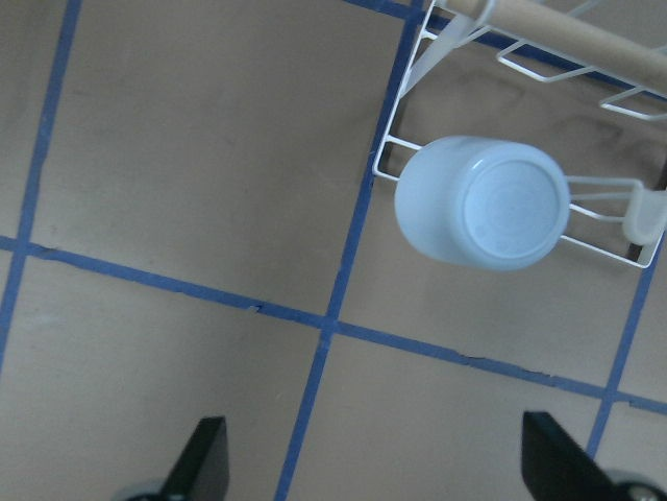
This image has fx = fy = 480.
Looking through the camera, point 347,428 is about 38.6 centimeters away.
Looking through the camera, point 519,315 is about 38.3 centimeters away.
Looking through the camera, point 530,90 is about 36.4 centimeters away.
Looking through the camera, point 11,475 is about 37.6 centimeters away.
Looking through the camera, point 541,269 is about 38.0 centimeters away.
Looking through the camera, point 581,210 is about 37.4 centimeters away.
Relative to the camera, point 504,342 sits at a depth of 38.5 centimeters.
Going straight from point 541,269 to point 11,475 covers 44.5 centimeters.
